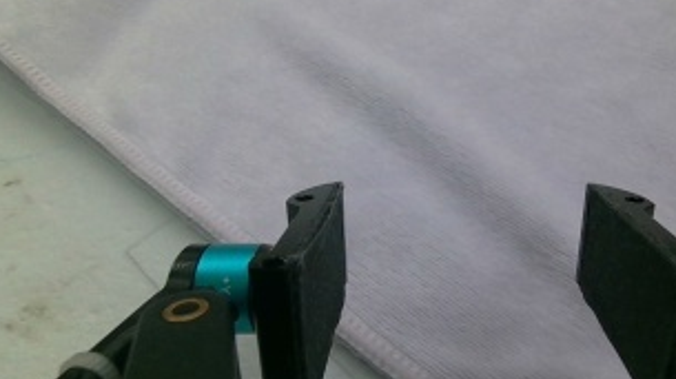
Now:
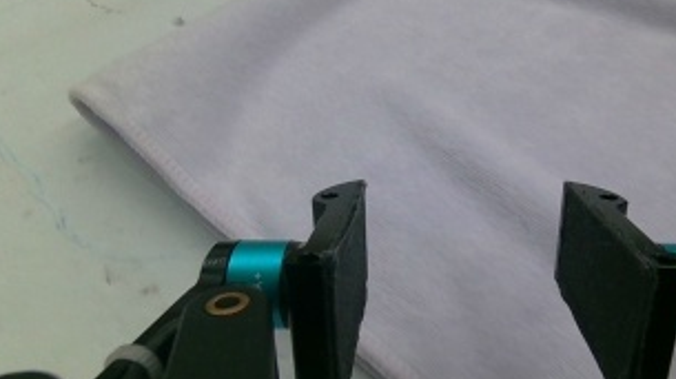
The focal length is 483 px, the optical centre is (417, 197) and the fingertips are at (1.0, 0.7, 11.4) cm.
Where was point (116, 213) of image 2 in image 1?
out of view
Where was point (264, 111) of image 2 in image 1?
[142, 33]
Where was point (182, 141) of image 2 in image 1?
[49, 53]
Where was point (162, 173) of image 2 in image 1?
[39, 89]
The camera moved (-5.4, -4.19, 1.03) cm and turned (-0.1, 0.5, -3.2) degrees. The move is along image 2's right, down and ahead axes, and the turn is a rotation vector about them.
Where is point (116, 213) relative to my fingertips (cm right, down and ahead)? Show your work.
Same point in image 1: out of view, so can't triangulate
Depth by eye ≈ 16.6 cm
Right of the camera = (x - centre x) * depth / focal length = (116 - 417) * 16.6 / 483 = -10.3 cm
Down from the camera = (y - centre y) * depth / focal length = (213 - 197) * 16.6 / 483 = 0.5 cm
From the fingertips = (right, down, depth) - fingertips = (-10.3, 0.5, 16.6) - (1.0, 0.7, 11.4) = (-11.3, -0.2, 5.2) cm
Would the fingertips close on that exact spot? no
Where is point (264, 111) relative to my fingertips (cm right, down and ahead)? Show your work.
Same point in image 1: (142, 33)
Lens distortion: small
With the camera's turn undone = (142, 33) rotated by (0.1, -0.5, 3.2) degrees = (146, 16)
Disparity in x = 146 - 264 = -118 px
Pixels from centre = 146 - 417 = -271 px
Depth = (focal length * move right - pixels from centre * move ahead) / disparity = (483 * (-5.4) - (-271) * 1.03) / (-118) = (-2608.2 - (-279.13)) / (-118) = -2329.07 / (-118) = 19.7 cm
Right of the camera = (x - centre x) * depth / focal length = (264 - 417) * 19.7 / 483 = -6.2 cm
Down from the camera = (y - centre y) * depth / focal length = (111 - 197) * 19.7 / 483 = -3.5 cm
From the fingertips = (right, down, depth) - fingertips = (-6.2, -3.5, 19.7) - (1.0, 0.7, 11.4) = (-7.2, -4.2, 8.3) cm
Would the fingertips close on that exact spot? no
